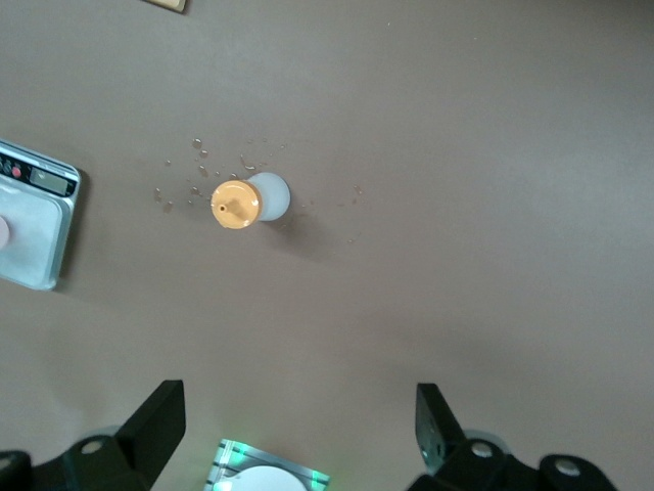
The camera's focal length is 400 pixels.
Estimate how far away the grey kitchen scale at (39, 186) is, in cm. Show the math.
Physical span ≈ 20.3 cm
Edges: (40, 154), (40, 289)
Span in pixels = 289 - 154 = 135 px
Depth = focal length * physical span / span in pixels = 400 * 20.3 / 135 = 60.1 cm
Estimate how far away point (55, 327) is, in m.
0.649
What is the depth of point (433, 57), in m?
0.540
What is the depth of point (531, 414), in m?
0.623
